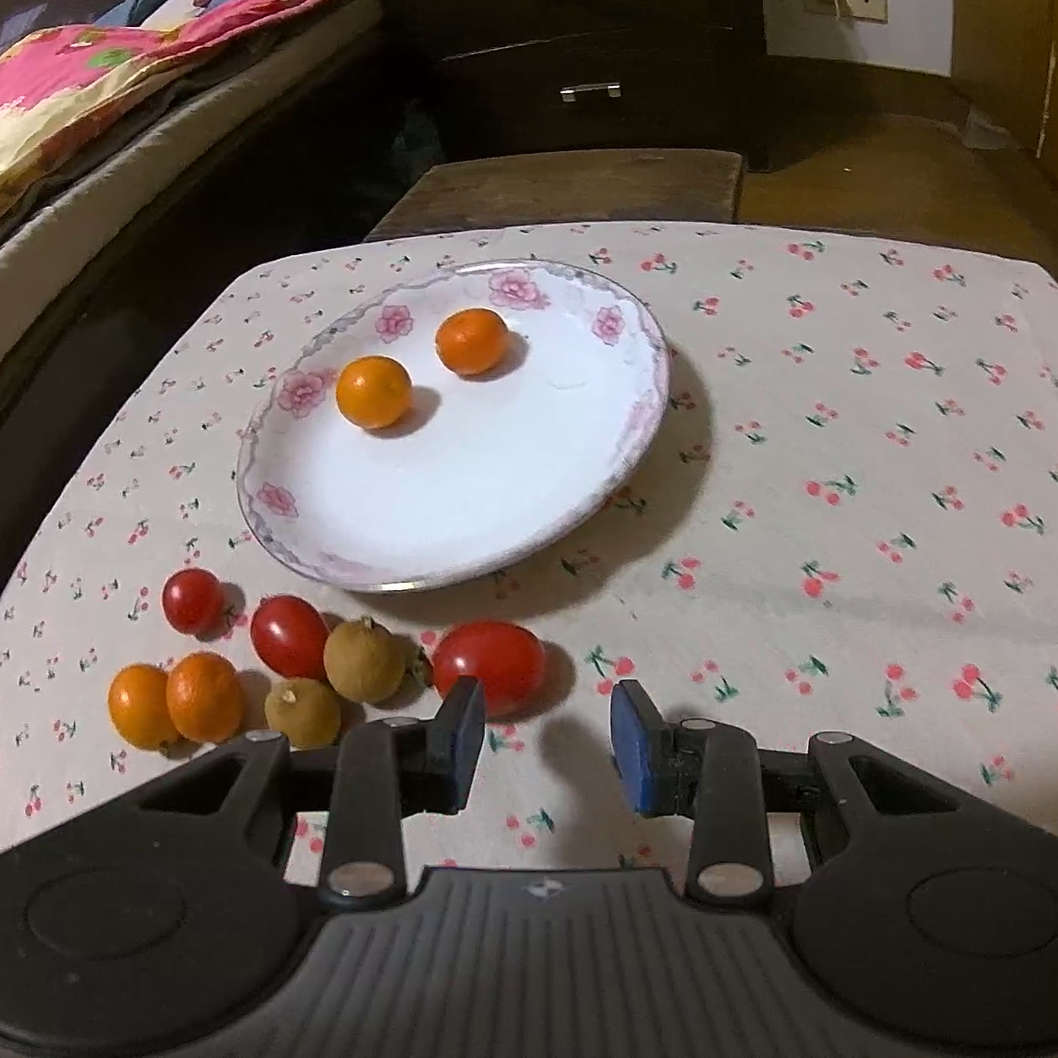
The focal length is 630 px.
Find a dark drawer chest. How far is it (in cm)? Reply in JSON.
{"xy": [531, 53], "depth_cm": 75.9}
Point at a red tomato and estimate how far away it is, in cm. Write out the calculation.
Location: (494, 652)
Endpoints: (438, 643), (540, 686)
Apparent span = √((540 − 438)² + (686 − 643)²) = 111 px
Actual span ≈ 3.5 cm
Distance from the camera = focal length × actual span / apparent span = 630 × 3.5 / 111 = 19.9 cm
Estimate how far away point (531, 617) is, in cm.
22.2
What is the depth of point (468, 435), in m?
0.271
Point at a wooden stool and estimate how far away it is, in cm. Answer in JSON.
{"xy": [560, 187], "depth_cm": 42.5}
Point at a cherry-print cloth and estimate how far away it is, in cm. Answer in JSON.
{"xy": [883, 522], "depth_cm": 21.0}
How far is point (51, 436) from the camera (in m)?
0.357
